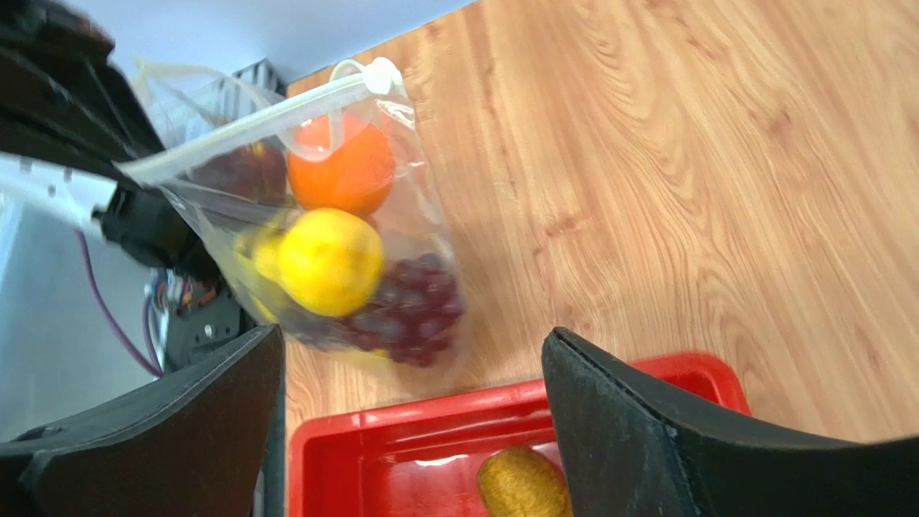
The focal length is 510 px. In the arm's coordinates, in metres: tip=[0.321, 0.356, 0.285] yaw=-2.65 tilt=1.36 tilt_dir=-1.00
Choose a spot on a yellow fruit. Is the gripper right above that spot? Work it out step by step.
Yellow fruit: at (519, 480)
Spot straight below the gripper: (530, 448)
Offset right in the image: about -0.006 m
Offset up in the image: about -0.020 m
Image right, in the arm's axes = (cos(yaw), sin(yaw)) = (cos(-2.65), sin(-2.65)) = (-0.882, -0.472)
Image up, in the arm's axes = (-sin(yaw), cos(yaw)) = (0.472, -0.882)
Move = offset right * image right + offset up * image up = -0.006 * (-0.882, -0.472) + (-0.020) * (0.472, -0.882) = (-0.004, 0.020) m
New position = tip + move = (0.321, 0.356) + (-0.004, 0.020) = (0.317, 0.376) m
Length of the move = sqrt((-0.004)^2 + 0.020^2) = 0.02040 m
Lined up (within 0.02 m)? 0.02040 >= 0.02, so no
